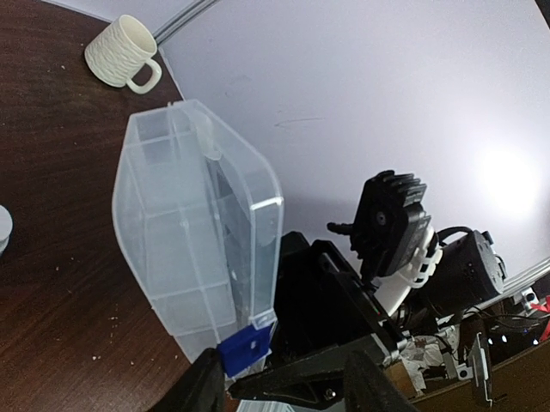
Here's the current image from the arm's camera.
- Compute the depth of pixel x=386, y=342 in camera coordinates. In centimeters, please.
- 14.4 cm
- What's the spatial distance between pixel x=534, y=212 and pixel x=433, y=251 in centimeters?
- 71.2 cm
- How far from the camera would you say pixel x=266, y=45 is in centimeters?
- 60.3 cm
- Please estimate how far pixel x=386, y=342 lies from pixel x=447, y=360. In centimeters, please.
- 76.6 cm
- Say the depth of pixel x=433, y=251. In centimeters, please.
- 15.0 cm
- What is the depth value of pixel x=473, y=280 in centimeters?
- 17.7 cm
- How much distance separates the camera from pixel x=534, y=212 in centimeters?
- 56.4 cm
